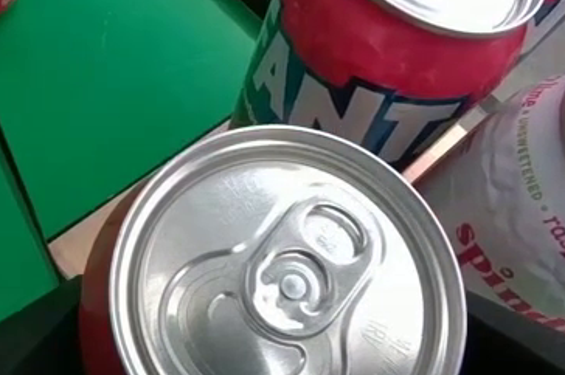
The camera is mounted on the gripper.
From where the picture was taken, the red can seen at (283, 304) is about 7.2 cm away.
